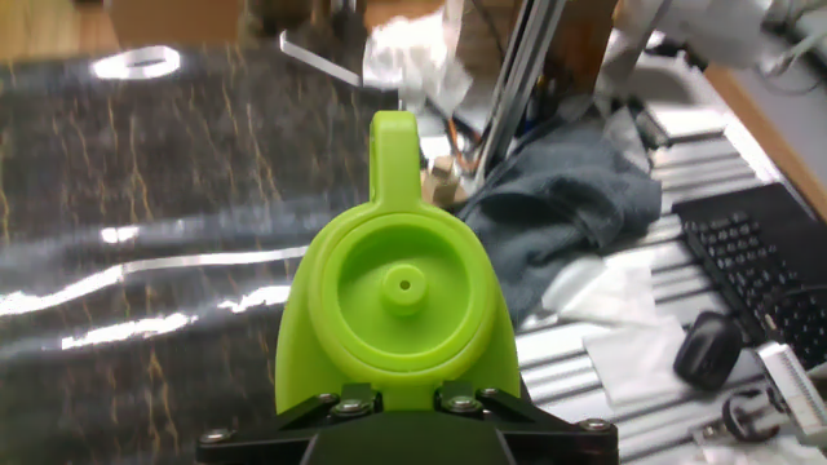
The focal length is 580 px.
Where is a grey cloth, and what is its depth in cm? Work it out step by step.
Location: (566, 195)
Edges: (514, 155), (584, 249)
Apparent size = √((584 - 514)² + (249 - 155)²) = 117 px
True size ≈ 14.9 cm
Distance = focal length · true size / apparent size = 580 · 14.9 / 117 = 73.9 cm
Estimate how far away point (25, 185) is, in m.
0.685
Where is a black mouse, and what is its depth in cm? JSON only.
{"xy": [713, 342], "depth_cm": 66.5}
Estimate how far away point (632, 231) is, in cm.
77.5
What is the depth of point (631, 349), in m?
0.680
